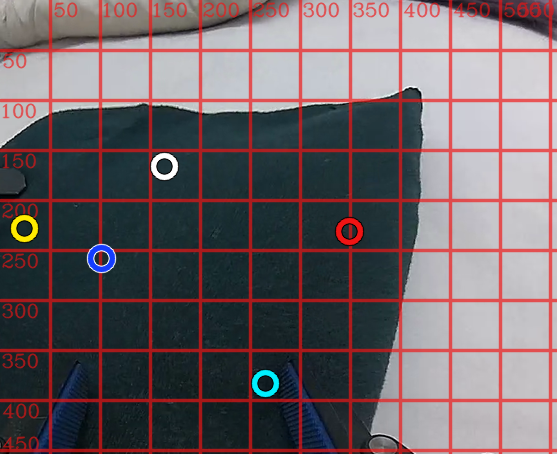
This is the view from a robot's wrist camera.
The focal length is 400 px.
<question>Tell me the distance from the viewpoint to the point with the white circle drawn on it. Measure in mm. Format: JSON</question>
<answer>{"answer_mm": 191}</answer>
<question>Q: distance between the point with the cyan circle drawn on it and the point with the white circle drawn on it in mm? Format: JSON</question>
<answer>{"answer_mm": 119}</answer>
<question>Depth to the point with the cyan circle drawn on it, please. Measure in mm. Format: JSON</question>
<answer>{"answer_mm": 119}</answer>
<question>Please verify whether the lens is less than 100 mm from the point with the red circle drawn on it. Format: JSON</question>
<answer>{"answer": false}</answer>
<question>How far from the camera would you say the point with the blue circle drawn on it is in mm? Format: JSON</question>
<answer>{"answer_mm": 158}</answer>
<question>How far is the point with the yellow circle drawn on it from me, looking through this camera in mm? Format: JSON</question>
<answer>{"answer_mm": 171}</answer>
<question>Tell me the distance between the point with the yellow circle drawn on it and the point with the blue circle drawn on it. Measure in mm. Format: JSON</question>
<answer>{"answer_mm": 55}</answer>
